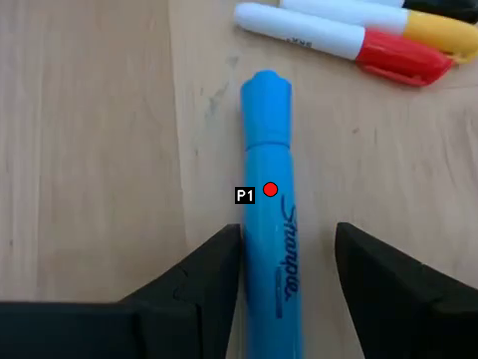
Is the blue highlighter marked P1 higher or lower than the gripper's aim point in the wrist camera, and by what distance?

0.8 inches up

